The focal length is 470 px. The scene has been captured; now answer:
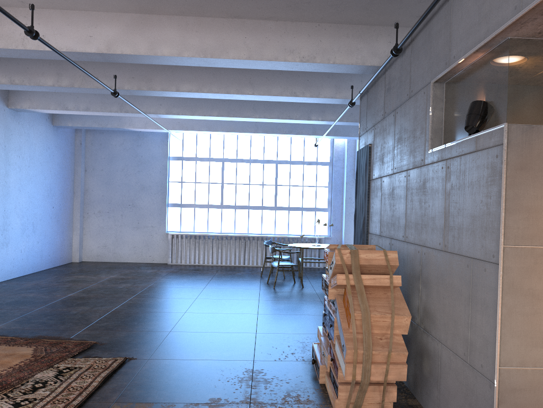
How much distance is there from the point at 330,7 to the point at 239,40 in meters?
1.20

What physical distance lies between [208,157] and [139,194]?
7.14 ft

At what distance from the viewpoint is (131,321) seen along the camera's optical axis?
651 cm

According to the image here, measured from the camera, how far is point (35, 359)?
4736 millimetres

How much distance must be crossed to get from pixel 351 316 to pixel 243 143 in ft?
33.9

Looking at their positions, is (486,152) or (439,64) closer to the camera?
(486,152)

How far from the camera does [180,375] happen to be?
4.47 meters

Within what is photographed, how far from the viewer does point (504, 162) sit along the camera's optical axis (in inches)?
106

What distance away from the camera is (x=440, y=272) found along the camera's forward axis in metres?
3.62

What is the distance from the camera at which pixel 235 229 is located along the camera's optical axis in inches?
526

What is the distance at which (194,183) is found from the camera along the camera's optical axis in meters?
13.3

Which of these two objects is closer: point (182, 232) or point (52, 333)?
point (52, 333)

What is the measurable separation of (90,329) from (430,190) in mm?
4618

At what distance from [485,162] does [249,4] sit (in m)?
3.69

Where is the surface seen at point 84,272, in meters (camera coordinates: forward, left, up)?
(10.98, 4.85, -1.35)

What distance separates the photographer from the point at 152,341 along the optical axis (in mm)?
5555

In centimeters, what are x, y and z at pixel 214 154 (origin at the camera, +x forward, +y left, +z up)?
(1330, 218, 170)

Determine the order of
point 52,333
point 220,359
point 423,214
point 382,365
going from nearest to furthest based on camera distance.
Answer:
point 382,365 < point 423,214 < point 220,359 < point 52,333

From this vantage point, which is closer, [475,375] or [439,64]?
[475,375]

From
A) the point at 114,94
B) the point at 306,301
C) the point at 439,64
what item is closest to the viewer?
the point at 439,64

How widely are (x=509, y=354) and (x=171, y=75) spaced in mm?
6628

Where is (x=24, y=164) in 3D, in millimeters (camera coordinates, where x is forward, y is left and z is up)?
(10132, 5758, 1074)

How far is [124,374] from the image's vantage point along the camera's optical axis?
4.47m
